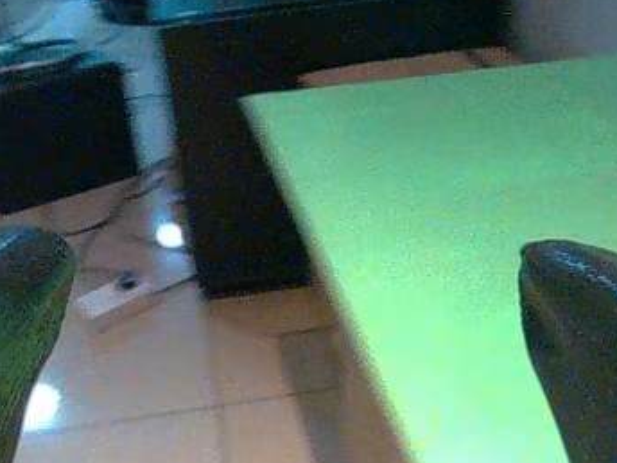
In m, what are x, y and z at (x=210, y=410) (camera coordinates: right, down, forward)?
(-0.141, 0.258, 1.050)

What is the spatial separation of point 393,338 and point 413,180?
0.605ft

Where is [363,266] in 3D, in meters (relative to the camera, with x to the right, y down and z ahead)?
(0.035, 0.023, 0.491)

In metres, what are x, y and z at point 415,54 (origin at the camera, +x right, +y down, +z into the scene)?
(0.155, -0.258, 1.081)

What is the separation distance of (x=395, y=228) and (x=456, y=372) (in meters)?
0.140

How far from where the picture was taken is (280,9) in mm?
989

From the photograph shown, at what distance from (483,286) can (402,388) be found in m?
0.108

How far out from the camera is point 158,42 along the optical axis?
97.1 cm

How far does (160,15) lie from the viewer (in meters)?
0.976

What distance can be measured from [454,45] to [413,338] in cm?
75.2

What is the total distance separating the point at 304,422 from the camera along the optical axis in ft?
3.406

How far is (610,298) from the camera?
8.6 centimetres

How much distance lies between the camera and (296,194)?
564mm

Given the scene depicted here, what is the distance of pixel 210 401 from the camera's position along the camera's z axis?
1.062 metres

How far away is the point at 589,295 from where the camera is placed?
0.089m

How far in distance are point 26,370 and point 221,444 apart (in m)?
0.958

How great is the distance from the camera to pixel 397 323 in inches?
17.51
